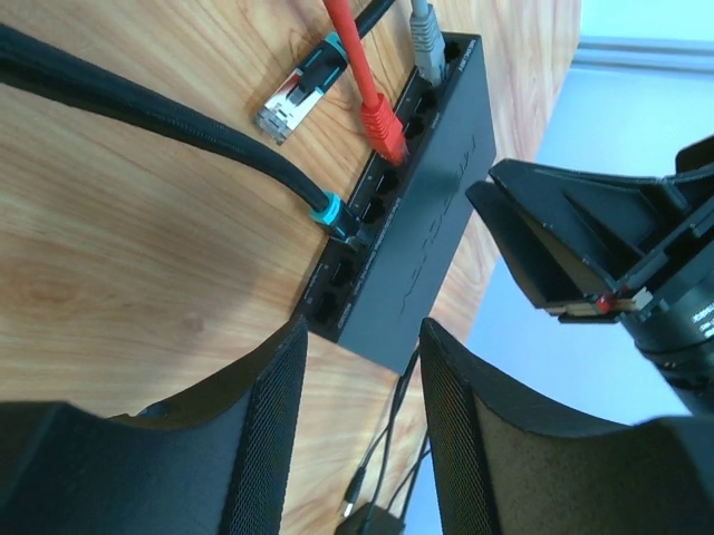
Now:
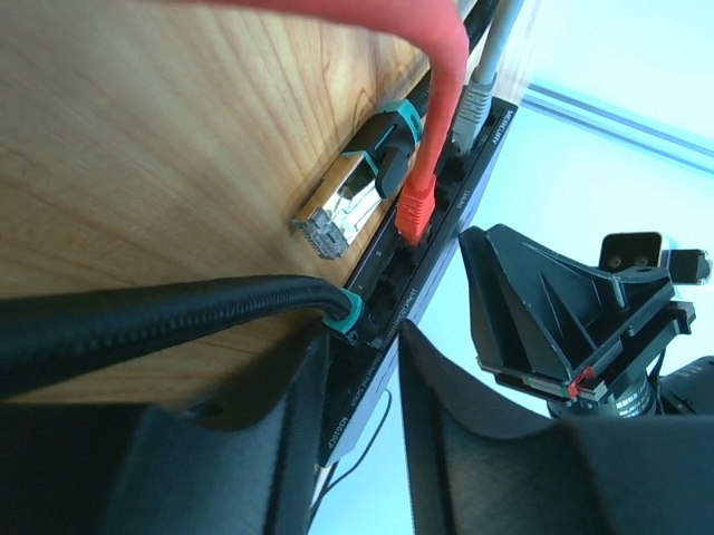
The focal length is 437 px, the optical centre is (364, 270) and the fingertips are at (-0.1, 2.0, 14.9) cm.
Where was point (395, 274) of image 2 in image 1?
[384, 187]
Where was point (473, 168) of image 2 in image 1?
[443, 95]
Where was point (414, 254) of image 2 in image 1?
[397, 172]
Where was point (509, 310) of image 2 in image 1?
[539, 240]
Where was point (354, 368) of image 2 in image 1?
[354, 266]
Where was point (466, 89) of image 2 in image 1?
[410, 25]
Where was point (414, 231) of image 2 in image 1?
[385, 147]
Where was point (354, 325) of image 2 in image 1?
[336, 219]
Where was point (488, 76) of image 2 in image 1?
[422, 8]
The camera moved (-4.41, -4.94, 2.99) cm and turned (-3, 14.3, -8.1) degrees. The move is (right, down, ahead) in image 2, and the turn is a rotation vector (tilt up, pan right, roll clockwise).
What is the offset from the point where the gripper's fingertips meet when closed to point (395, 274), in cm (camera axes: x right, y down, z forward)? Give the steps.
Match in image 1: (384, 187)
Lens distortion: small
Without the rotation = (384, 187) rotated by (3, -14.3, 8.1) degrees = (287, 157)
Shift in y = 157 − 274 = -117 px
Pixels from centre = 157 − 270 = -113 px
Depth = (focal length × move down − pixels from centre × move ahead) ÷ shift = (437 × (-4.94) − (-113) × 2.99) ÷ (-117) = (-2158.78 − (-337.87)) ÷ (-117) = -1820.91 ÷ (-117) = 15.6 cm
Right of the camera = (x − centre x) × depth ÷ focal length = (395 − 364) × 15.6 ÷ 437 = 1.1 cm
Down from the camera = (y − centre y) × depth ÷ focal length = (274 − 270) × 15.6 ÷ 437 = 0.1 cm
From the fingertips = (right, down, depth) − fingertips = (1.1, 0.1, 15.6) − (-0.1, 2.0, 14.9) = (1.2, -1.9, 0.7) cm
Would the fingertips close on that exact spot? no
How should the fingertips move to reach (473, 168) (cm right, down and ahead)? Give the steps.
Match in image 1: (443, 95)
Lens distortion: small
Without the rotation = (443, 95) rotated by (3, -14.3, 8.1) degrees = (359, 77)
Shift in x = 359 − 473 = -114 px
Pixels from centre = 359 − 364 = -5 px
Depth = (focal length × move right − pixels from centre × move ahead) ÷ shift = (437 × (-4.41) − (-5) × 2.99) ÷ (-114) = (-1927.17 − (-14.95)) ÷ (-114) = -1912.22 ÷ (-114) = 16.8 cm
Right of the camera = (x − centre x) × depth ÷ focal length = (473 − 364) × 16.8 ÷ 437 = 4.2 cm
Down from the camera = (y − centre y) × depth ÷ focal length = (168 − 270) × 16.8 ÷ 437 = -3.9 cm
From the fingertips = (right, down, depth) − fingertips = (4.2, -3.9, 16.8) − (-0.1, 2.0, 14.9) = (4.3, -5.9, 1.9) cm
Would the fingertips close on that exact spot? no
